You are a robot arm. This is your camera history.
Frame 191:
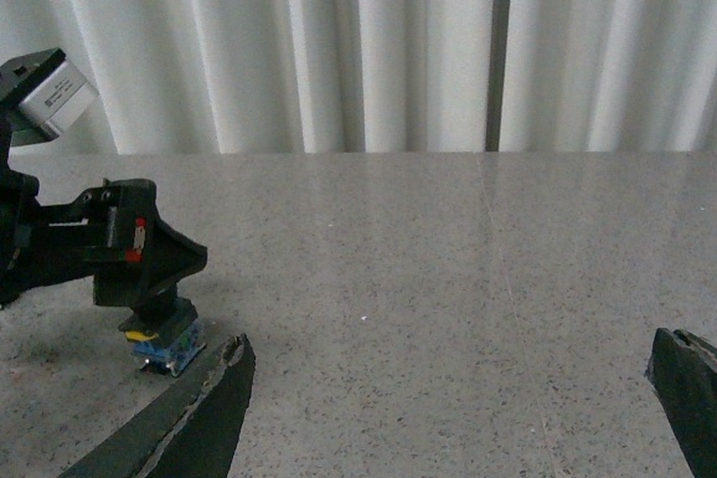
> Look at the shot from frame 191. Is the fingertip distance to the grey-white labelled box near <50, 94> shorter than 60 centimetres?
Yep.
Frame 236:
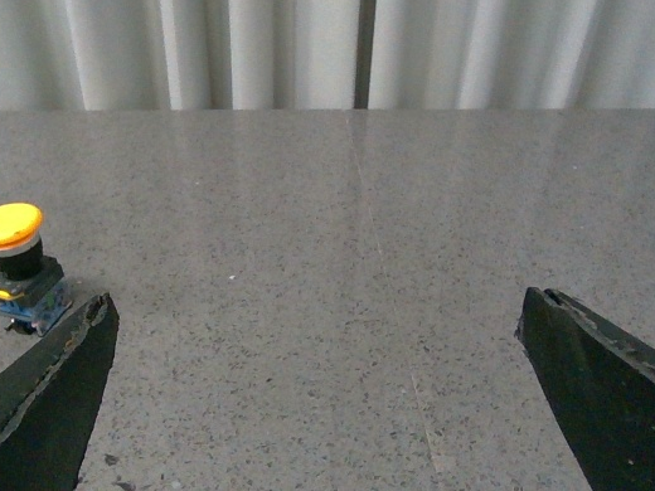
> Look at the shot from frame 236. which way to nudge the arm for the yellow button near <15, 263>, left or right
Left.
